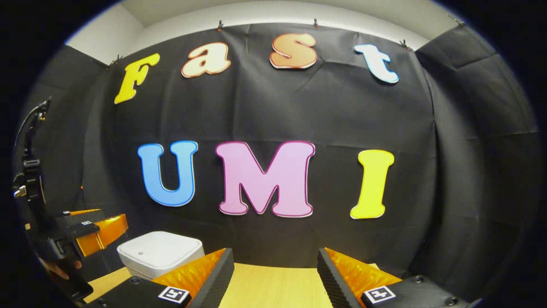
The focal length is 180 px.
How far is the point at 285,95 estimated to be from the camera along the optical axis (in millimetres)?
633

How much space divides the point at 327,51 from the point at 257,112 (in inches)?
17.93

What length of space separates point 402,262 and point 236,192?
956 mm

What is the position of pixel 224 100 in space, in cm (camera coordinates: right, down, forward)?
(-18.8, -24.0, 64.8)

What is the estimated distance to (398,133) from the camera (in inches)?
23.58

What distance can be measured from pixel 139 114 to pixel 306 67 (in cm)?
76.9

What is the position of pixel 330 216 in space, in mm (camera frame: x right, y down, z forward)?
(223, 268, 623)

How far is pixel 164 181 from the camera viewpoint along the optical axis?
0.67 meters

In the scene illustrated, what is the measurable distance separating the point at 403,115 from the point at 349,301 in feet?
2.64

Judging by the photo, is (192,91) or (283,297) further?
(192,91)

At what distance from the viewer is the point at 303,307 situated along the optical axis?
0.37m

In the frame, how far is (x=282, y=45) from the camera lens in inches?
25.78

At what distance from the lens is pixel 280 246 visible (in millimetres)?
651

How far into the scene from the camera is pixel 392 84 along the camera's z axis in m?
0.60

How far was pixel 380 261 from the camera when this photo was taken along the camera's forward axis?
0.59 meters

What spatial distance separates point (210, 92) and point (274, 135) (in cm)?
33.2

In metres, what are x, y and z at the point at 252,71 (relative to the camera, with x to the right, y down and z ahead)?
(-0.081, -0.379, 0.647)

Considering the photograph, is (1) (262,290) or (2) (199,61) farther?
(2) (199,61)

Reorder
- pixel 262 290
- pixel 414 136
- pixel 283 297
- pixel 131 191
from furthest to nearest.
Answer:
pixel 131 191
pixel 414 136
pixel 262 290
pixel 283 297

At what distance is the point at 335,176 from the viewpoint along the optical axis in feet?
2.02

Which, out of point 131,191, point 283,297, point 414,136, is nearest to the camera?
point 283,297

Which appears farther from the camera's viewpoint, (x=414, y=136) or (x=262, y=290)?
(x=414, y=136)

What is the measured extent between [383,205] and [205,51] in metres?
1.11
